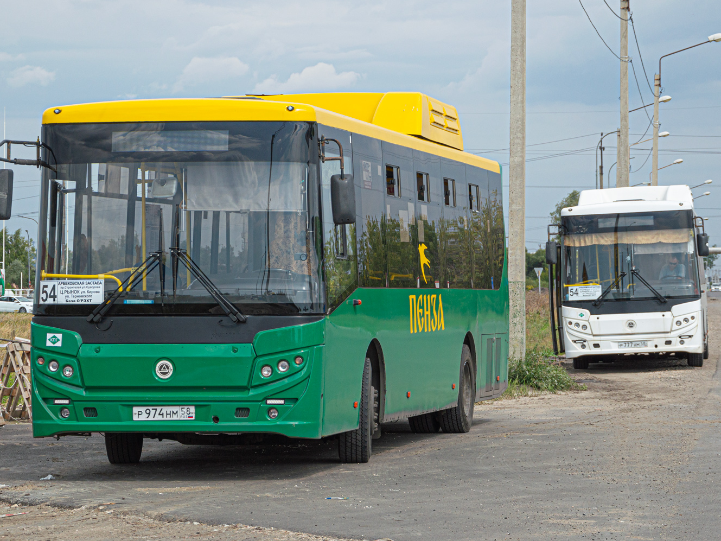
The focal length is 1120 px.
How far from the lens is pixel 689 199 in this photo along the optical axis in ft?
80.4

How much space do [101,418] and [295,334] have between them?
1791 millimetres

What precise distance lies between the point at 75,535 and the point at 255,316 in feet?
8.79

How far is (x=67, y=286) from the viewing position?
31.2 feet

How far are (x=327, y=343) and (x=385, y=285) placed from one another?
73.1 inches

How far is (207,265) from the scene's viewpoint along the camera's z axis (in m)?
9.34

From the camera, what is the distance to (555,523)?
749cm

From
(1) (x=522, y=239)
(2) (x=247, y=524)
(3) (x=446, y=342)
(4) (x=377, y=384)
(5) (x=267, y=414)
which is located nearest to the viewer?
(2) (x=247, y=524)

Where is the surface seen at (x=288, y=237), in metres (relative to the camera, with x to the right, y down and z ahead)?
(-0.60, -0.27, 9.43)

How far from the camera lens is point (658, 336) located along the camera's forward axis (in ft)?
77.8

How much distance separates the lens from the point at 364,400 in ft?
34.5

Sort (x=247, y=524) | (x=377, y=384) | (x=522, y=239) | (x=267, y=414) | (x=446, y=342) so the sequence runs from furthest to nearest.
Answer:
(x=522, y=239) → (x=446, y=342) → (x=377, y=384) → (x=267, y=414) → (x=247, y=524)

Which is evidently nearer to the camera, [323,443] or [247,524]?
[247,524]

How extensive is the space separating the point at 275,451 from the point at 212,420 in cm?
286

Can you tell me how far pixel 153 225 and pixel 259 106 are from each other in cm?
137

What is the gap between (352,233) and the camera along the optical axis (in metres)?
10.5

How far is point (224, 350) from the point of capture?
924 cm

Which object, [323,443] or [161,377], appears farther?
[323,443]

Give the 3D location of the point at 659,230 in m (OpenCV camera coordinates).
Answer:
(6.28, -0.83, 23.69)

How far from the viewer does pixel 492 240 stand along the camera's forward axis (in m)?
15.6

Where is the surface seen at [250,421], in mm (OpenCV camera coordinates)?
(-909, 1255, 9310)

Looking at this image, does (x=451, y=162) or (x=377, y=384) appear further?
(x=451, y=162)

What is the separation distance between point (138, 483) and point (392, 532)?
10.2ft
